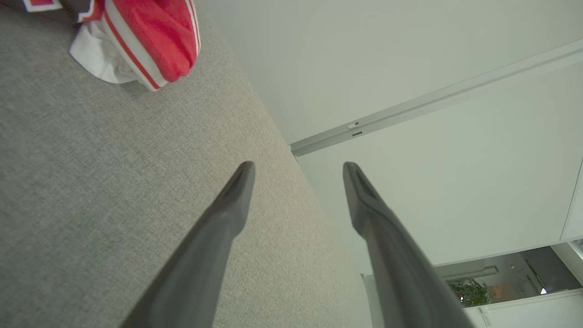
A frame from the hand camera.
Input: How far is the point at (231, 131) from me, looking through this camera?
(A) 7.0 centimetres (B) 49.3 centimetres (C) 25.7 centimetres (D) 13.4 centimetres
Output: (C) 25.7 centimetres
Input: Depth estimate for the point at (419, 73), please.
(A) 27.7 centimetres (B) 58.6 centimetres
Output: (B) 58.6 centimetres
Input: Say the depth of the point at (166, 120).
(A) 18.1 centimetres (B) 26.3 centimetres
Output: (A) 18.1 centimetres
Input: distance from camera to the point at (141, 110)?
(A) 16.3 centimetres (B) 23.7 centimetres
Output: (A) 16.3 centimetres
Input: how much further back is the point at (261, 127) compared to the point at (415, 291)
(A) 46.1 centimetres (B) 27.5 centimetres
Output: (B) 27.5 centimetres
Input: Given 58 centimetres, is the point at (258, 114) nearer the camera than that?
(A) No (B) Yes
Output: (B) Yes
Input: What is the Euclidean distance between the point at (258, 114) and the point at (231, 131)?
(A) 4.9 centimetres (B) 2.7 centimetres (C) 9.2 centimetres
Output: (C) 9.2 centimetres
